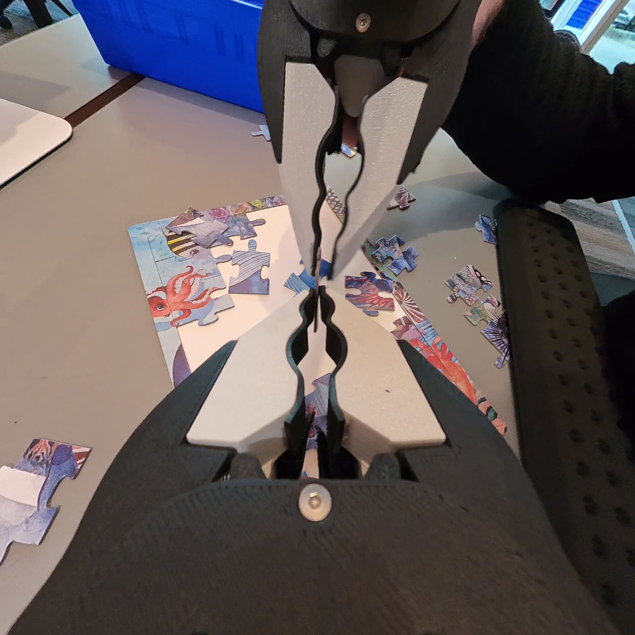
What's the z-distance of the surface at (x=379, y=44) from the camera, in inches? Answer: About 5in
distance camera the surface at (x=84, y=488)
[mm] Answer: About 156mm
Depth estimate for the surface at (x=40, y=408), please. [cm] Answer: About 17cm
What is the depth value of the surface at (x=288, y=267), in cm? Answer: About 25cm
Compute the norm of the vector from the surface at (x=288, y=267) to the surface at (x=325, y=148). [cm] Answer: About 12cm
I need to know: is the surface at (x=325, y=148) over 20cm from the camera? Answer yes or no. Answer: No
